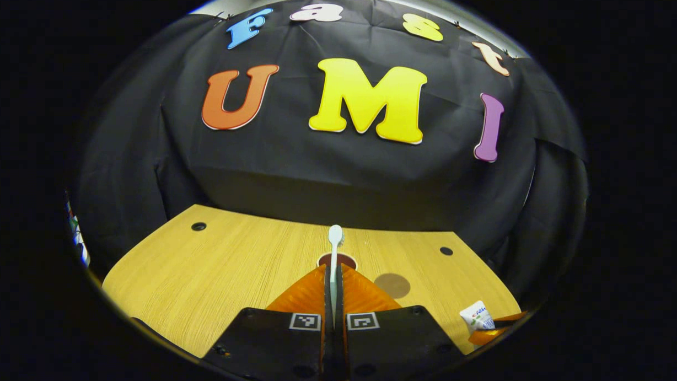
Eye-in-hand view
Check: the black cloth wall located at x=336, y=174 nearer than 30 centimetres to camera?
no
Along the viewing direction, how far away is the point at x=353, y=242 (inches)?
18.6 inches
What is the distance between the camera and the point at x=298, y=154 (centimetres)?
48.0 centimetres
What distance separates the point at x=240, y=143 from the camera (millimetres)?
463 millimetres
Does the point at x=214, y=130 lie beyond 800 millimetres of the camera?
no
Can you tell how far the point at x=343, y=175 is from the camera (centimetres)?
49.6 centimetres
